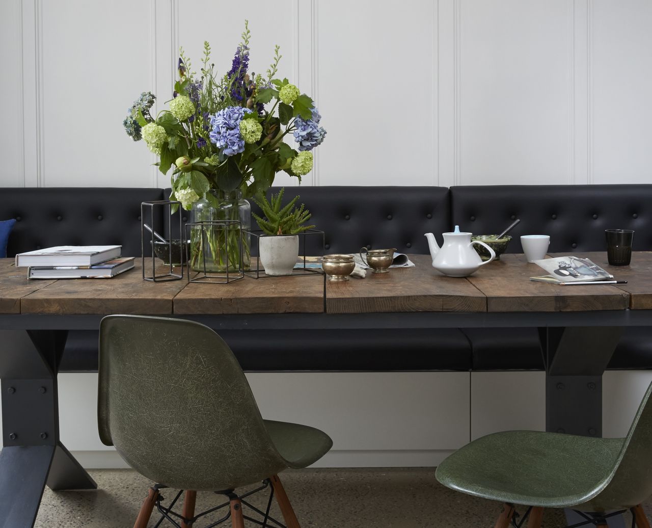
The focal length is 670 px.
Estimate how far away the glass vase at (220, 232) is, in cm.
179.1
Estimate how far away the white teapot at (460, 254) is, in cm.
171.4
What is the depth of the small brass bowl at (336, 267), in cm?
168.6
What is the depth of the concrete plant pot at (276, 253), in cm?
175.1
